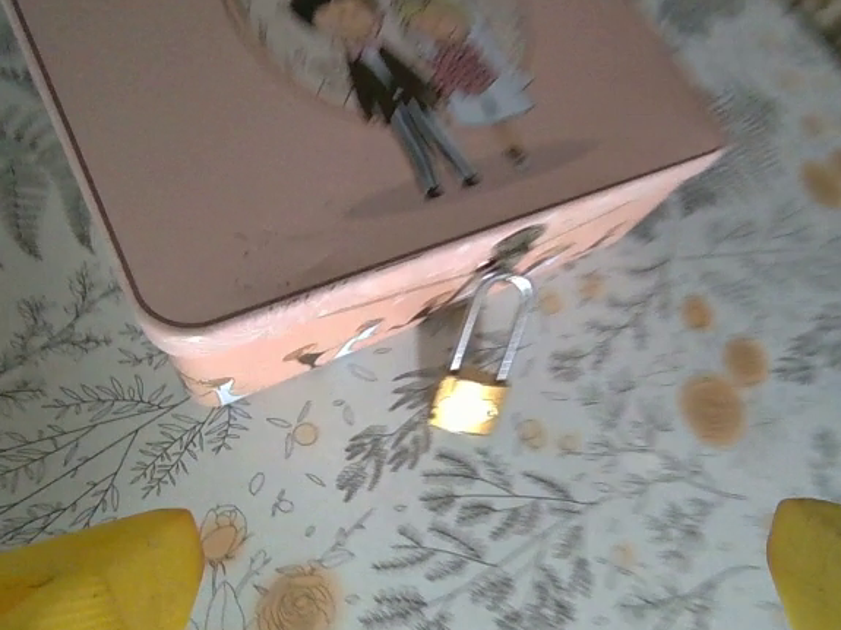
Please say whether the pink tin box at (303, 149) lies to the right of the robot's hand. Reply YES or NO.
NO.
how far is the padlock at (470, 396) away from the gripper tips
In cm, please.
roughly 14.4 centimetres
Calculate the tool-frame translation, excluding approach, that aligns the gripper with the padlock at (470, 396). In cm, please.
Move 0.4 centimetres left and 5.9 centimetres down.
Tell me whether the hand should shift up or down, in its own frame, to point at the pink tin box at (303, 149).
Shift up.
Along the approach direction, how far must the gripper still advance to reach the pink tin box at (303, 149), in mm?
Something like 117 millimetres.
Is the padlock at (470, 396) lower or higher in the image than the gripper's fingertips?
The padlock at (470, 396) is higher in the image.
